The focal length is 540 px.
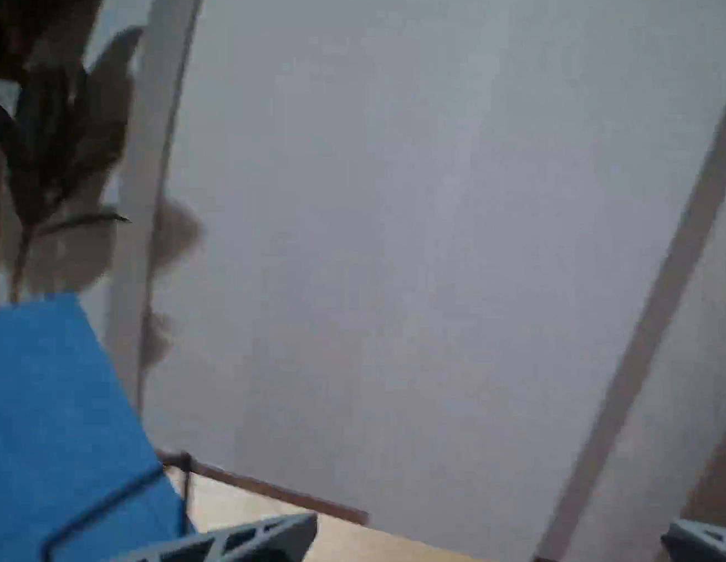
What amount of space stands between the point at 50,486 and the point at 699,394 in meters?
1.564

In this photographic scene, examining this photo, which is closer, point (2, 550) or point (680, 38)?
point (2, 550)

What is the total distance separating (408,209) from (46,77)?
0.875 m

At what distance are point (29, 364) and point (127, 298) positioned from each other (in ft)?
4.241

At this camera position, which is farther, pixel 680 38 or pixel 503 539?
pixel 503 539

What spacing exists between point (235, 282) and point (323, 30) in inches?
27.56

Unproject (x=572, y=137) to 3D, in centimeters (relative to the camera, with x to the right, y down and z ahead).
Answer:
(44.5, -32.8, 115.8)

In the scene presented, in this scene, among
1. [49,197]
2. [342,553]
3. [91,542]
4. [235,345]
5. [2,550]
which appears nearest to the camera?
[2,550]

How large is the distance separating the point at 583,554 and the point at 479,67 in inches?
59.25

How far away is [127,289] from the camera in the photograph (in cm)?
156.4

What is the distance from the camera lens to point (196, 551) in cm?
9.0

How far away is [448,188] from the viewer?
4.653 feet

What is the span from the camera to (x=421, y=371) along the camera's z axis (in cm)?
135.2

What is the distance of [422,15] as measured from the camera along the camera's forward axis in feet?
4.441

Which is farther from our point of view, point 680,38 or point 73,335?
point 680,38

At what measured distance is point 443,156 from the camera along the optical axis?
1405 millimetres

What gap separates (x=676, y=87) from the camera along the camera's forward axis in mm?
1081

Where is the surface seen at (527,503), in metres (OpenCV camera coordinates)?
(0.429, 0.601, 1.357)

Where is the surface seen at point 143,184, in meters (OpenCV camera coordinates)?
(-0.568, -0.252, 1.501)

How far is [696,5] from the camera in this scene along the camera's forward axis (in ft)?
3.411

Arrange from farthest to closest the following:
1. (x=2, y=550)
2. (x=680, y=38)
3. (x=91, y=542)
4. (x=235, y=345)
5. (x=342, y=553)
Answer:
(x=235, y=345)
(x=680, y=38)
(x=342, y=553)
(x=91, y=542)
(x=2, y=550)

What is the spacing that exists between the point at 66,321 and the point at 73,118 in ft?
3.587

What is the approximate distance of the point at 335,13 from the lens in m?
1.403
